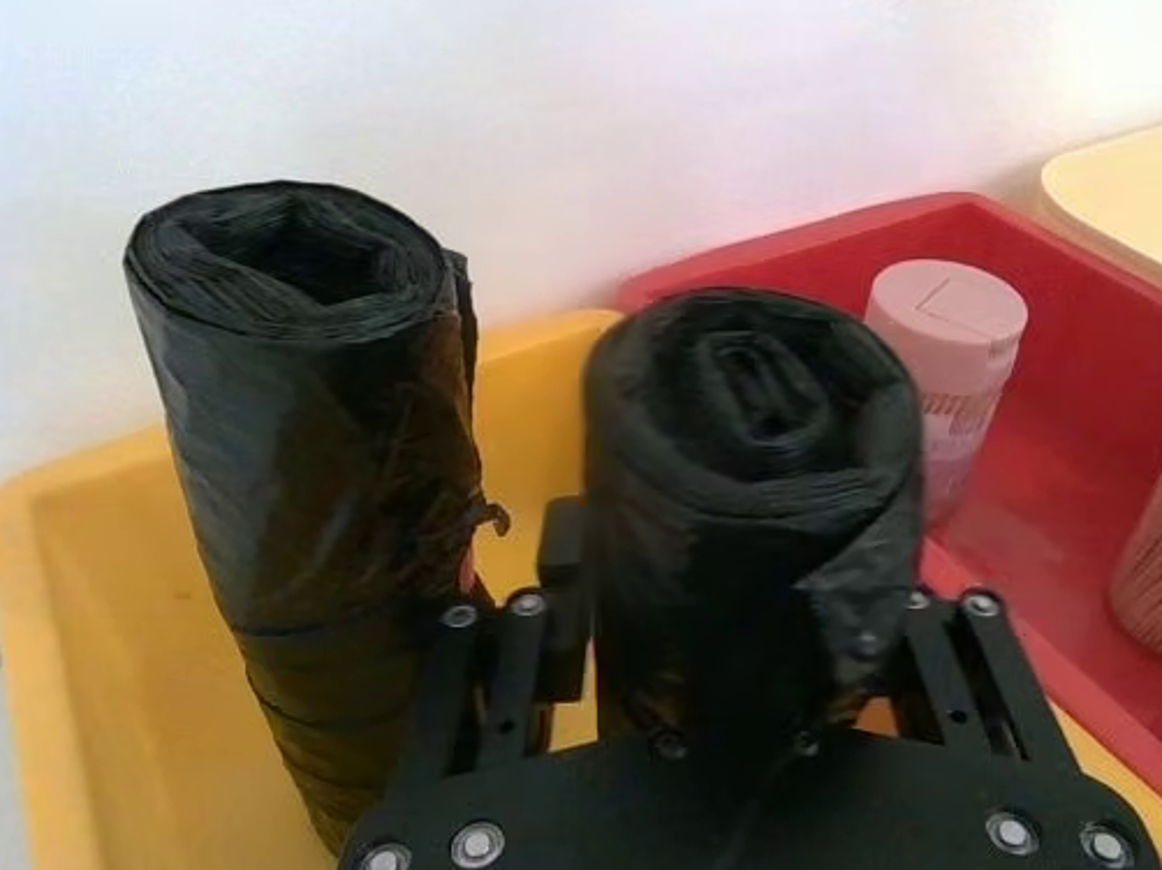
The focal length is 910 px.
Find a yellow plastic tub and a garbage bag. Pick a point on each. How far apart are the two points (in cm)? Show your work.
Yellow plastic tub: pixel (184, 868), depth ≈ 22.8 cm
Garbage bag: pixel (306, 322), depth ≈ 12.8 cm
Gap in the image plane ≈ 14.4 cm
Depth gap = 22.8 - 12.8 = 10.0 cm
Total distance = sqrt(gap in the image plane^2 + depth gap^2) = sqrt(14.4^2 + 10.0^2) = 17.5 cm
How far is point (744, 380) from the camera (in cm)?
13.0
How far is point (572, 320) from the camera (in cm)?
30.3
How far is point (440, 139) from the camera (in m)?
0.249
